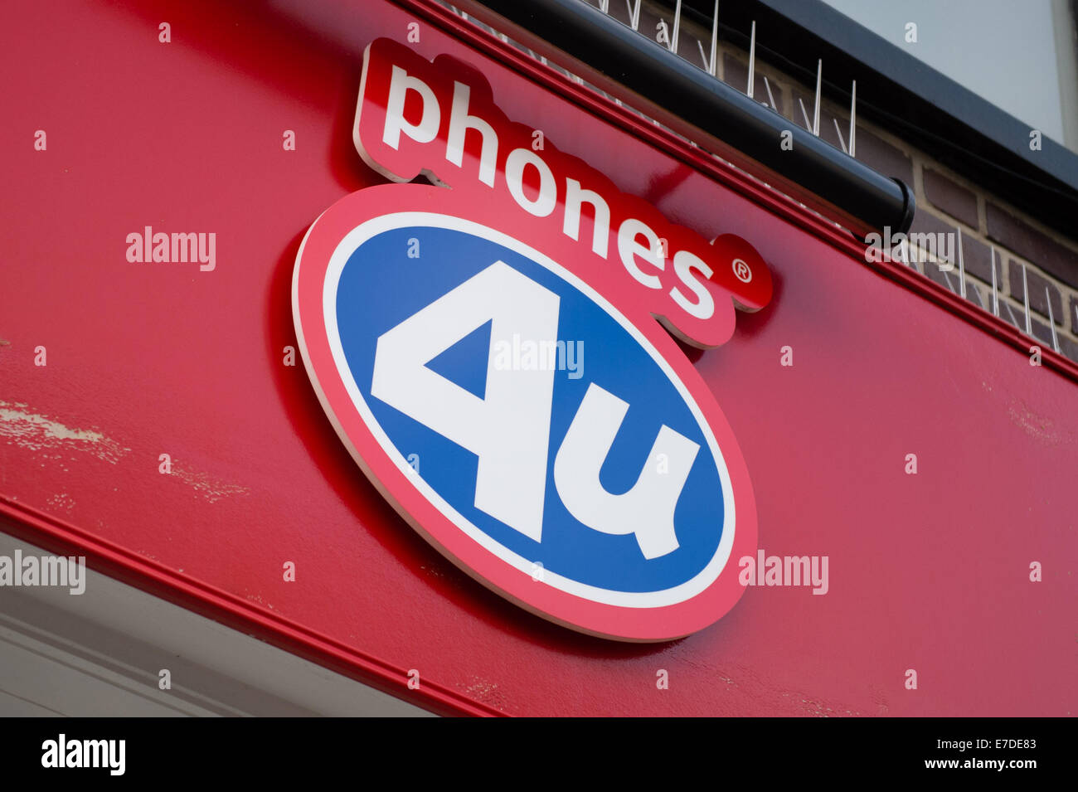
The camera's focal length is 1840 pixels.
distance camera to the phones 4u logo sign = 255 cm
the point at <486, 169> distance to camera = 266 cm
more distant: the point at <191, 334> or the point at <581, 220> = the point at <581, 220>
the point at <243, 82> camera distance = 247 cm
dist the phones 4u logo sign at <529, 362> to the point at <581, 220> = 29 cm
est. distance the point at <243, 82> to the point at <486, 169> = 38 cm
